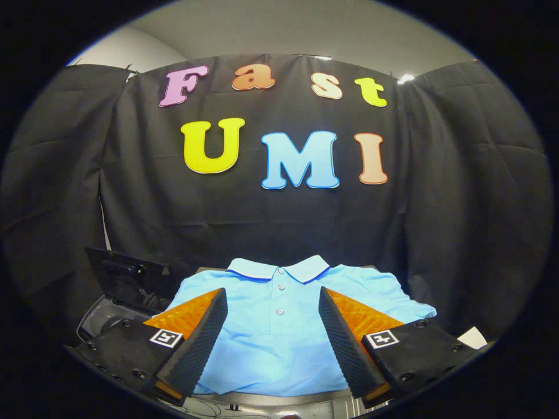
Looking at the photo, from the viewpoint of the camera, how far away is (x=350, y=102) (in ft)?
2.633

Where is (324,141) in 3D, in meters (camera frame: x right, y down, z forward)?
(0.207, -0.366, 0.826)

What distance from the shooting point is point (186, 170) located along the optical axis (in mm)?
840

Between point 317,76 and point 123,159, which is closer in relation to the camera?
point 123,159

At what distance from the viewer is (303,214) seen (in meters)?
0.880

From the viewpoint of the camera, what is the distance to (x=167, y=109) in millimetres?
773

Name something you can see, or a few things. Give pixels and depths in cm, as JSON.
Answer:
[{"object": "dark open-lidded washing machine", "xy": [126, 291], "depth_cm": 36.7}, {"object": "folded light-blue polo shirt", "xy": [279, 326], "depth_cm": 19.6}]

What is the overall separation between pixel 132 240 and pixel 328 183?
3.404 ft

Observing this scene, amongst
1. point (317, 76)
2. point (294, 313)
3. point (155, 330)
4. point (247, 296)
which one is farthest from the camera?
point (317, 76)

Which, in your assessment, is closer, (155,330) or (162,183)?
(155,330)

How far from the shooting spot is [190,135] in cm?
81.9

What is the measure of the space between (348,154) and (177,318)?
92.4 cm

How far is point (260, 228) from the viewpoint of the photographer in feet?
2.923

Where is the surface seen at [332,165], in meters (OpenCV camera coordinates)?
(0.246, -0.235, 0.840)

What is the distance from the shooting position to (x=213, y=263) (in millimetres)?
888

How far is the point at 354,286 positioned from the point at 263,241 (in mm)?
653

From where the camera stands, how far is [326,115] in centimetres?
81.4

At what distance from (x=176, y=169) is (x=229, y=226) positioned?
0.423 m
